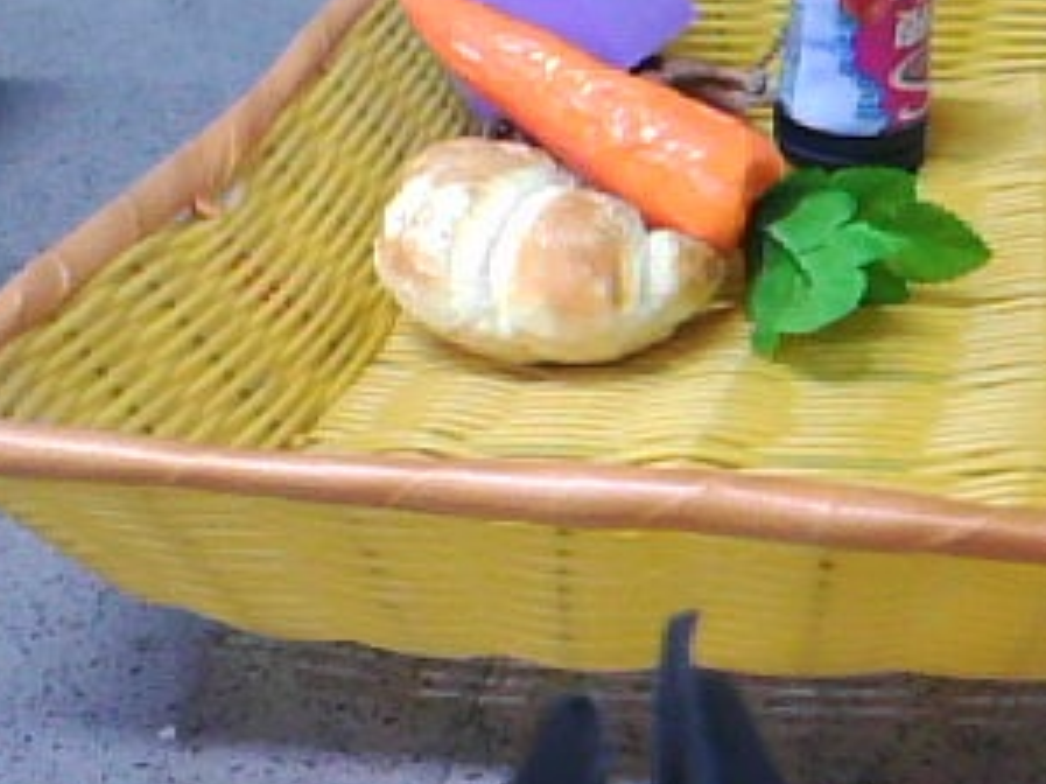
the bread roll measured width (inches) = 2
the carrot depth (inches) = 18
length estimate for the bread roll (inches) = 3
